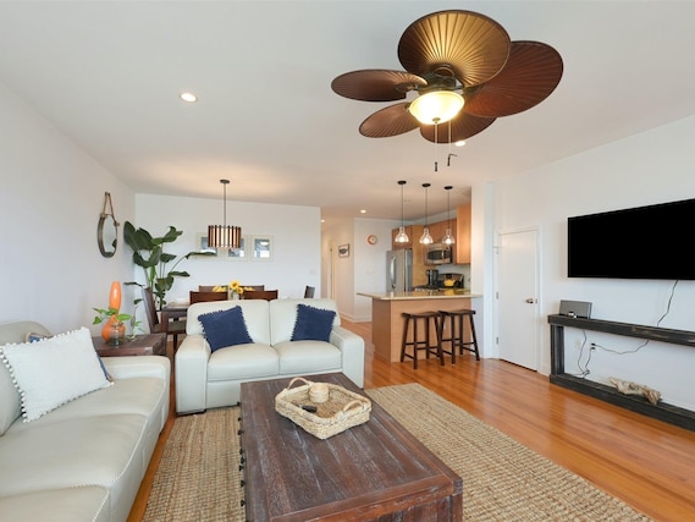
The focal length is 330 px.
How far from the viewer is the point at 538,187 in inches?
159

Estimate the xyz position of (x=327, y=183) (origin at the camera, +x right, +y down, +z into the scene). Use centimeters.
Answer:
(-28, -113, 483)

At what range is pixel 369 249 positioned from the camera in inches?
318

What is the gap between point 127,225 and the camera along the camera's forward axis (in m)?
4.97

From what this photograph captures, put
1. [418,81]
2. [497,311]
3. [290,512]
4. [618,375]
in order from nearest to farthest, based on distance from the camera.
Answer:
[290,512]
[418,81]
[618,375]
[497,311]

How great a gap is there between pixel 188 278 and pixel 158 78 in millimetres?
4355

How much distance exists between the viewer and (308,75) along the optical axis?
7.11 ft

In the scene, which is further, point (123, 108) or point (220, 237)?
point (220, 237)

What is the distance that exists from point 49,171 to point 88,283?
131 cm

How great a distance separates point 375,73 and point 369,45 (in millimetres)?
546

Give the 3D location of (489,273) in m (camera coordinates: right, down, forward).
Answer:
(2.08, 0.18, 4.77)

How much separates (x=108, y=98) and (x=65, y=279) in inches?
70.7

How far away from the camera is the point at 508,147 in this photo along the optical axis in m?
3.35

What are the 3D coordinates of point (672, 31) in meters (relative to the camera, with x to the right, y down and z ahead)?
(1.75, -1.24, 1.73)

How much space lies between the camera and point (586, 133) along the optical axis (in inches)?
119

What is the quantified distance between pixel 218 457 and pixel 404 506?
1.54 m

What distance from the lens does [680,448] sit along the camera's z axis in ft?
7.53

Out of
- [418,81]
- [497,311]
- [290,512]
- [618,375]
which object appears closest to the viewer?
[290,512]

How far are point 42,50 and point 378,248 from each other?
6759mm

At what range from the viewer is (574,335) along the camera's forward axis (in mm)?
3652

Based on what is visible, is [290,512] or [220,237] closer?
[290,512]

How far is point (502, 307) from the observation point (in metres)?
4.61

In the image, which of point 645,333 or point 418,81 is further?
point 645,333
